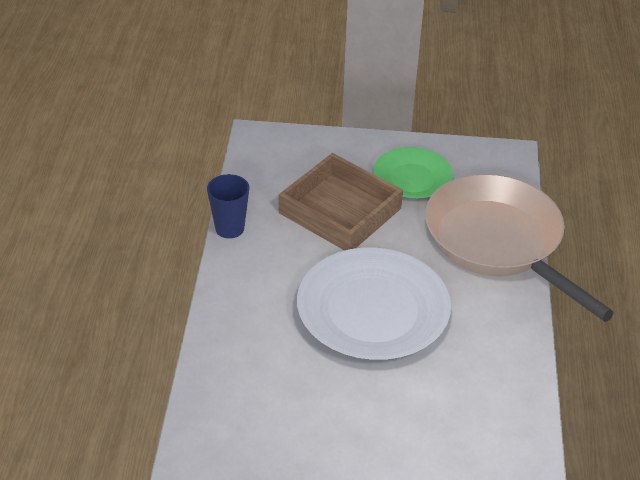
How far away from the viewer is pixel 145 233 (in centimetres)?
319.3

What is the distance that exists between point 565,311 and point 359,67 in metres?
0.870

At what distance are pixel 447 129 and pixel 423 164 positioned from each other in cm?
148.0

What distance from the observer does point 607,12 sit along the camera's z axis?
4.094m

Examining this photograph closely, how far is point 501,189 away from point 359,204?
0.258 meters

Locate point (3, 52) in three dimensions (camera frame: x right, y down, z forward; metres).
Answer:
(-1.069, -0.633, 3.822)

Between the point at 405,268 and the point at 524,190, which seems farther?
the point at 524,190

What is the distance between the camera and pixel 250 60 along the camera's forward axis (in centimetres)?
382.2

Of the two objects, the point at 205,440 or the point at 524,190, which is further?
the point at 524,190

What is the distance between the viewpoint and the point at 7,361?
9.325 ft

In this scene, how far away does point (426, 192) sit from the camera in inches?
80.95

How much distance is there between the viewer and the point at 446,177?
2082mm

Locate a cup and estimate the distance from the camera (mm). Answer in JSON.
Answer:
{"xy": [228, 204], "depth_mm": 1903}

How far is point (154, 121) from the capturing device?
3567 millimetres

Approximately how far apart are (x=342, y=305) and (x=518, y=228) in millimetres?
369

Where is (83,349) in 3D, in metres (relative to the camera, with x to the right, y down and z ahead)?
(-0.601, 0.278, 2.877)

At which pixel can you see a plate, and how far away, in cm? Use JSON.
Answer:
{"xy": [373, 303], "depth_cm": 186.1}

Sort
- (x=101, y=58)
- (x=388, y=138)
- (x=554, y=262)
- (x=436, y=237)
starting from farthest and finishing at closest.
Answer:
(x=101, y=58) > (x=554, y=262) > (x=388, y=138) > (x=436, y=237)

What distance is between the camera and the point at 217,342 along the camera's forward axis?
179.7 centimetres
